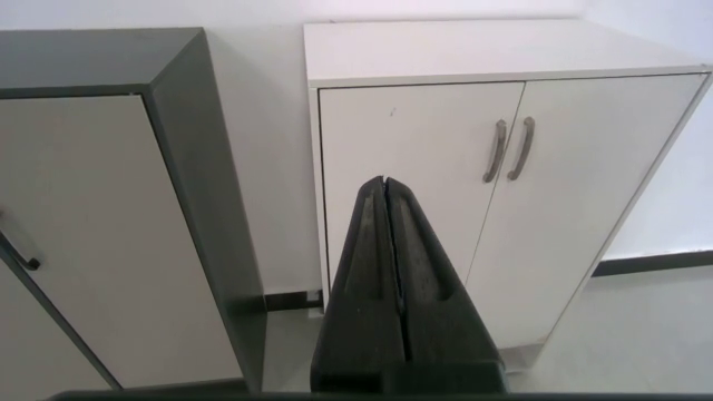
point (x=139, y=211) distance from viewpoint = 45.8 centimetres.
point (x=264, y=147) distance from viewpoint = 73.4 centimetres.
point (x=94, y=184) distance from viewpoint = 42.8 centimetres.
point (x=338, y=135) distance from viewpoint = 42.2 centimetres.
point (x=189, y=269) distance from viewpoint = 53.4 centimetres.
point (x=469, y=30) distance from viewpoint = 57.3 centimetres.
